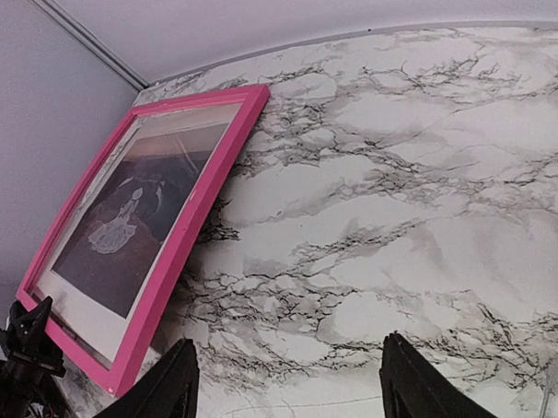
Q: How far would the fingers have to move in a straight line to touch the pink frame bar? (in inches) Round it. Don't use digits.
A: ten inches
